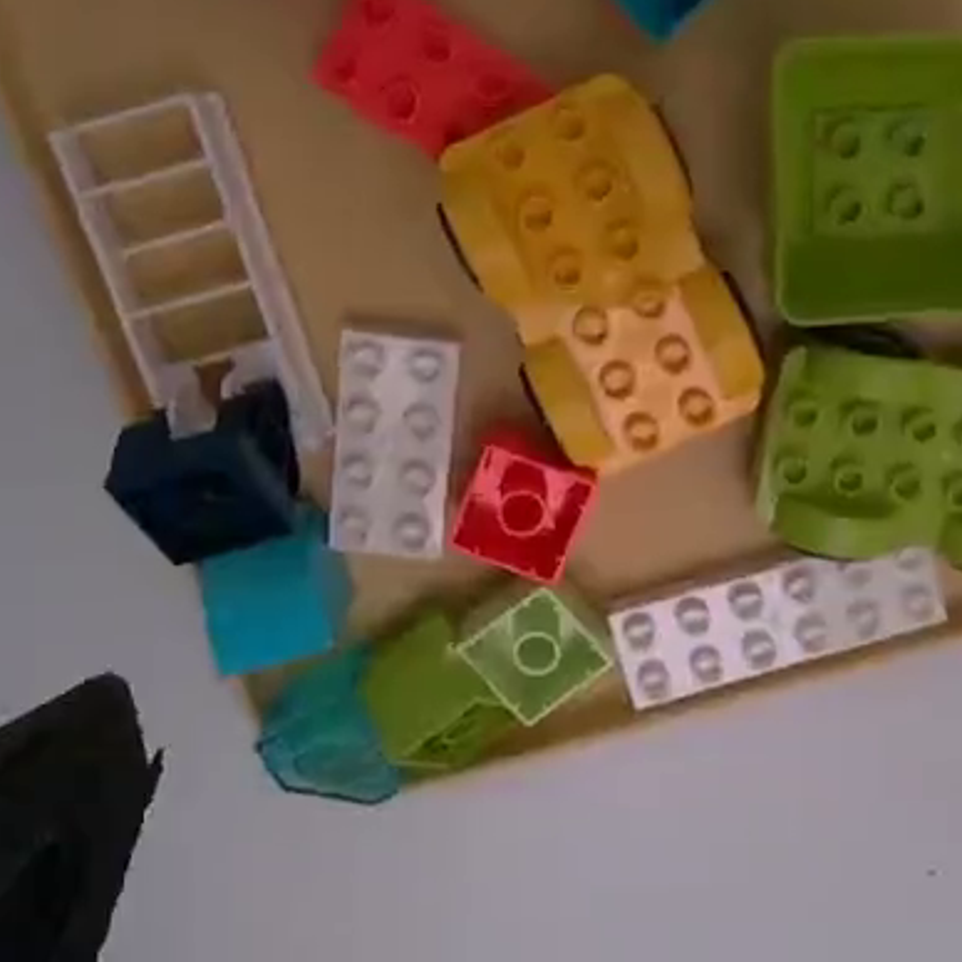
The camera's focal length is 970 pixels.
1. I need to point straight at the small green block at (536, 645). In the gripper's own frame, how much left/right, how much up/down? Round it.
left by 2 cm / down by 11 cm
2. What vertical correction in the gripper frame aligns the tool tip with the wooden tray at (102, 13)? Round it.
up by 5 cm
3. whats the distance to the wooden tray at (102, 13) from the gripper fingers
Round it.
24 cm
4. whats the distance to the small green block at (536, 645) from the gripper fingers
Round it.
18 cm
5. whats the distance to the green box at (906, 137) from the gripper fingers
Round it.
19 cm
